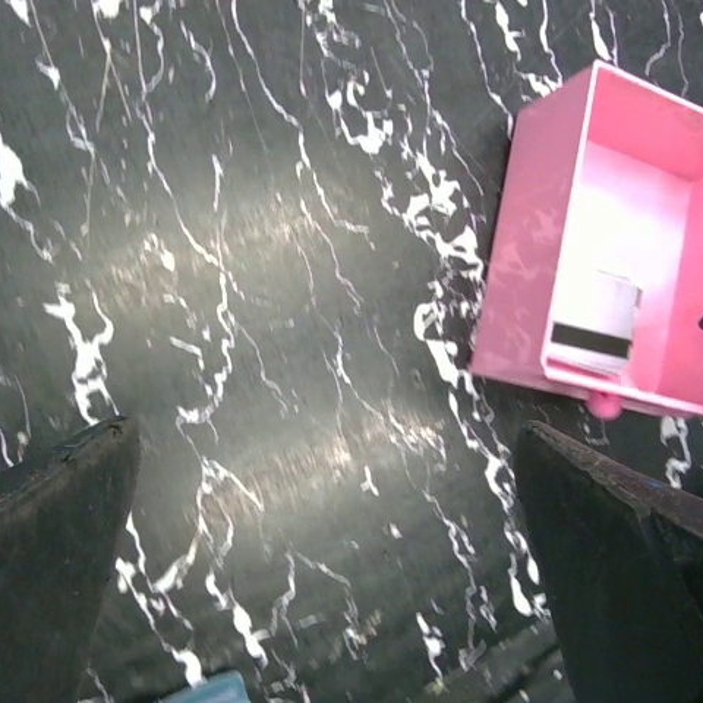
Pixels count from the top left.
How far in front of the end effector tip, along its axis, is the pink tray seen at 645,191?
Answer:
27.4 centimeters
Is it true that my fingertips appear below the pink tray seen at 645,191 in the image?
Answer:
Yes
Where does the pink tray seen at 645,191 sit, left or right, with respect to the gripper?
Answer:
Right
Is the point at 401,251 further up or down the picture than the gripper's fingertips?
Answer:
Up
